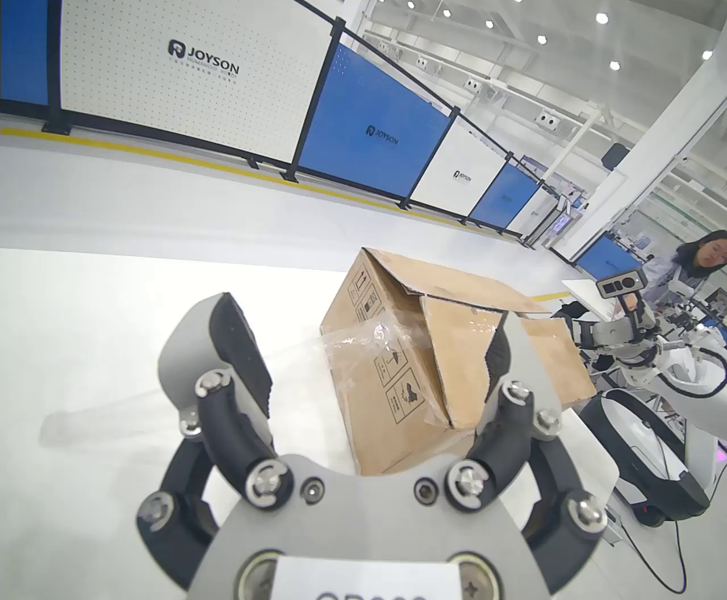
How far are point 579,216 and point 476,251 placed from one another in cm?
400.0

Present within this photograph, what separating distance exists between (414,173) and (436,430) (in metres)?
3.194

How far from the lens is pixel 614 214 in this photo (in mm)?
5271

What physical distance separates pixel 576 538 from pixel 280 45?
2416mm

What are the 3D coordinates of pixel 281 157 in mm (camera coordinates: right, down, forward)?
(-714, -1172, 2167)

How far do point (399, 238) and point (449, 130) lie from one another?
4.421 feet

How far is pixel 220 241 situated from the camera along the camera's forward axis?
1.382 meters

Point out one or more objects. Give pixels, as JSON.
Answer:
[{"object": "box", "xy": [455, 289]}]

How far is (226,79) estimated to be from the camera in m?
1.642

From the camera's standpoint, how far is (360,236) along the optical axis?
2.187 metres

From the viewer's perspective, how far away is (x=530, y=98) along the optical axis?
5794 mm

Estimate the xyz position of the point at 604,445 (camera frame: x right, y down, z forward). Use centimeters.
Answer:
(129.5, 80.1, 140.6)

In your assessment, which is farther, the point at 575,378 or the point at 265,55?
the point at 265,55

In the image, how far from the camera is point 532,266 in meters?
4.203

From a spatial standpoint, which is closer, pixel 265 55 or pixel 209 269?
pixel 209 269

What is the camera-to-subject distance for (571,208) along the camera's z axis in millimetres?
5204

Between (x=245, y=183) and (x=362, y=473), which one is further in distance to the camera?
(x=245, y=183)

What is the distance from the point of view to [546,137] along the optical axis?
6116 mm
